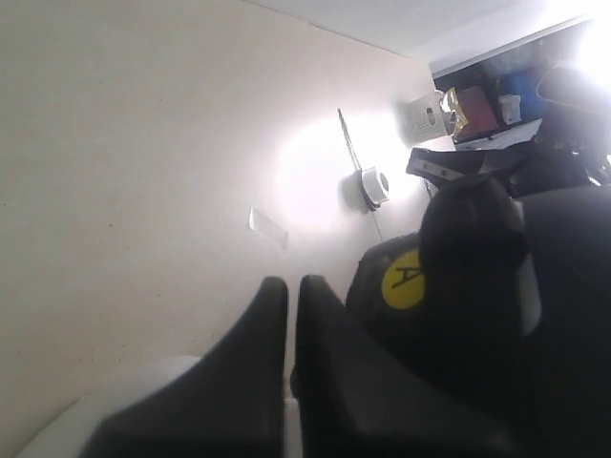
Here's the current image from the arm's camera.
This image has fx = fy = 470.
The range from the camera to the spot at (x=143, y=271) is 14.6 inches.
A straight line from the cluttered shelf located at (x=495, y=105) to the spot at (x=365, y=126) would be 121.2 inches long.
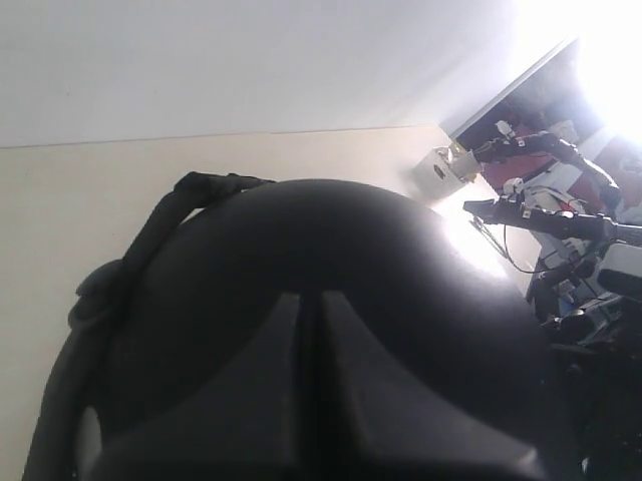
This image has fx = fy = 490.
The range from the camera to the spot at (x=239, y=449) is 2.1 inches.
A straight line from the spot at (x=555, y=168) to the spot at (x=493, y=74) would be 53.2 inches long.
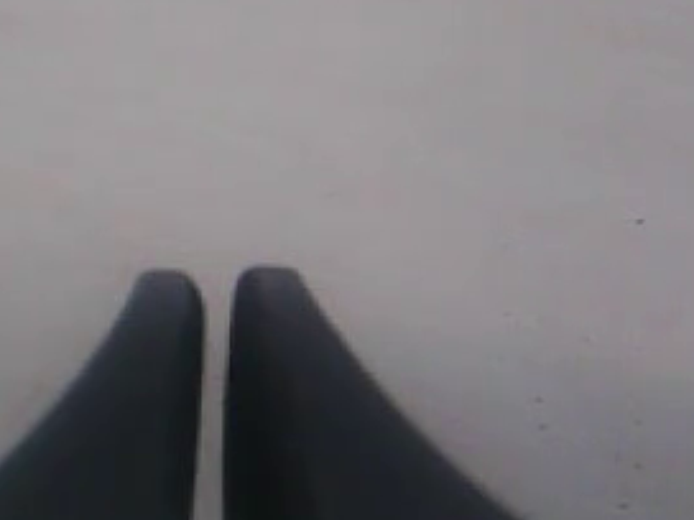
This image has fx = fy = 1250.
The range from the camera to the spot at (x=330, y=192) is 16.6 inches.
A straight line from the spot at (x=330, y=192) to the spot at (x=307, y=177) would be 0.4 inches long.
